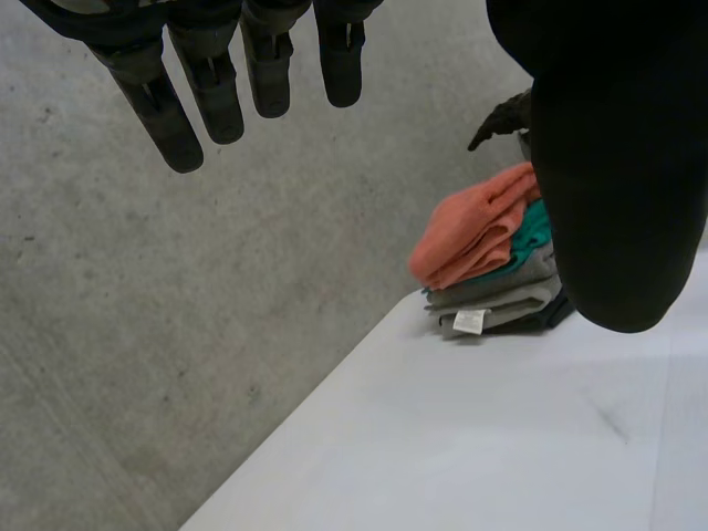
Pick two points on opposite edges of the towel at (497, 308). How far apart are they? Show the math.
Real span ≈ 3.7 cm
Endpoints: (494, 296), (501, 323)
Span in pixels = √((501 − 494)² + (323 − 296)²) = 28 px
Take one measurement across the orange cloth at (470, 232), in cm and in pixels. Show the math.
Real span ≈ 18.8 cm
Endpoints: (409, 261), (525, 208)
Span in pixels = √((525 − 409)² + (261 − 208)²) = 128 px
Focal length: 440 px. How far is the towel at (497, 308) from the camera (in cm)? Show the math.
Depth = focal length × real span / span in pixels = 440 × 3.7 / 28 = 58.1 cm
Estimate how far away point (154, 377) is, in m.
0.609
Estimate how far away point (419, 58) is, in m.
1.280
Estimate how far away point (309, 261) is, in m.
0.840
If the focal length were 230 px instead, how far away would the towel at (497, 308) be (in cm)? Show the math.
Depth = focal length × real span / span in pixels = 230 × 3.7 / 28 = 30.4 cm
